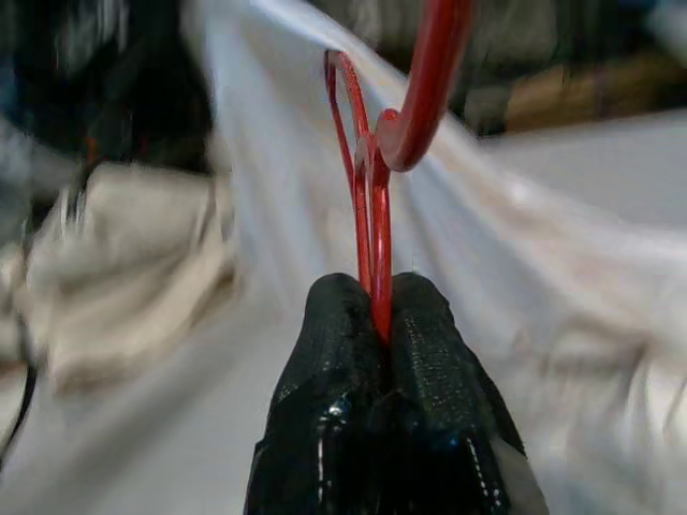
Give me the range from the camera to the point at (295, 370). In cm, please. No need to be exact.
6 cm
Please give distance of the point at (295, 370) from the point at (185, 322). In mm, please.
494 mm
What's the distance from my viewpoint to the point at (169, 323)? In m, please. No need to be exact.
0.53 m
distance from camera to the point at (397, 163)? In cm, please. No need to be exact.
6 cm
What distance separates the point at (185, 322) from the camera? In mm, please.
520 mm
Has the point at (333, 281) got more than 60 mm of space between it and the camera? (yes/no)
yes
